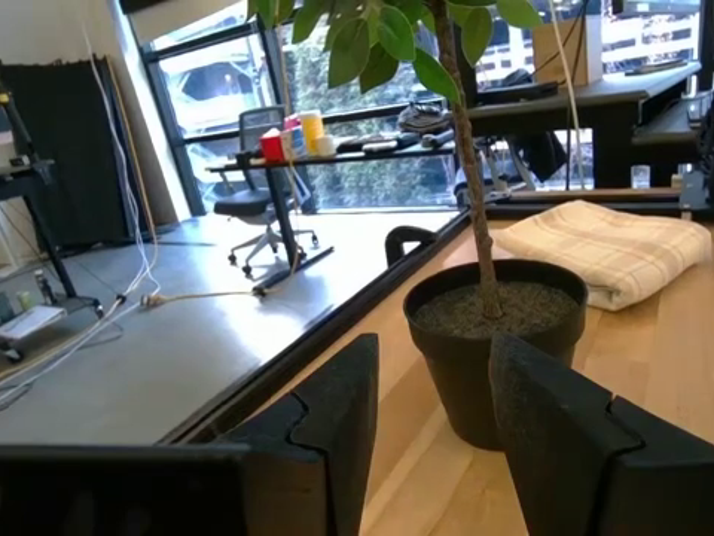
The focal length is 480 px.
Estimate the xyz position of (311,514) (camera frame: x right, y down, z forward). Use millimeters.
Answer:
(-5, 25, 49)

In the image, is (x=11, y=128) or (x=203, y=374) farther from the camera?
(x=11, y=128)

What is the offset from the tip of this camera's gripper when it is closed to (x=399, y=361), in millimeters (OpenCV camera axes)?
(22, 67, 341)

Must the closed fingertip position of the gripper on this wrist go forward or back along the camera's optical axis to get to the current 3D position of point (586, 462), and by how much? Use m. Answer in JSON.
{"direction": "back", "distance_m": 0.046}

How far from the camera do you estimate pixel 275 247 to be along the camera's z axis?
11.070 ft

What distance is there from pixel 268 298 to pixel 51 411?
1145 millimetres

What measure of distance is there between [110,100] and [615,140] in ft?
14.211

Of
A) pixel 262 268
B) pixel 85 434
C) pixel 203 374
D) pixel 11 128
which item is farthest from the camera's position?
pixel 262 268

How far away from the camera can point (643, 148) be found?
931 mm

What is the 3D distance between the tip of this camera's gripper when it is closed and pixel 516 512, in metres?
0.217

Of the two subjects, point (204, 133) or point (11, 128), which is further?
point (204, 133)

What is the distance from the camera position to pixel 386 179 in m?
3.732

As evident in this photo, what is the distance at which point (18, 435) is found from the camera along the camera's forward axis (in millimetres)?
2003

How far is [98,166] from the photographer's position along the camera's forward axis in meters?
4.208

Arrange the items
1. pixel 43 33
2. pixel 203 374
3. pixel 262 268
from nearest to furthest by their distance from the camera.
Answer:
pixel 203 374
pixel 262 268
pixel 43 33

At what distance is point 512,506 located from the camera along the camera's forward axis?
0.275m

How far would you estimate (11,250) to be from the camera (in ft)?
12.503

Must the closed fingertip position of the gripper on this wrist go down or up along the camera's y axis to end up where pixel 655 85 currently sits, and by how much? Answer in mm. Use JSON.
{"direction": "up", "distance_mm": 412}

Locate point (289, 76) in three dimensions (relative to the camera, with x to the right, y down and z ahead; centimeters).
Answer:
(-53.1, -151.9, 388.4)

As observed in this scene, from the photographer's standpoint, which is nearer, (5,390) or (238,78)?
(5,390)

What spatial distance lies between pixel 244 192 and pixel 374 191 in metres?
1.034

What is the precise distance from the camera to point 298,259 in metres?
3.165

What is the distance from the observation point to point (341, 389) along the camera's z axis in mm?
76

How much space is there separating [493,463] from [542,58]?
1214mm

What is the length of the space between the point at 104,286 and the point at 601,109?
353.0 cm

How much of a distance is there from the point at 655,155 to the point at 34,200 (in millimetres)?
3132

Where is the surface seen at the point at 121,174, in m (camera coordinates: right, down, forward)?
(-2.011, -0.796, 4.278)
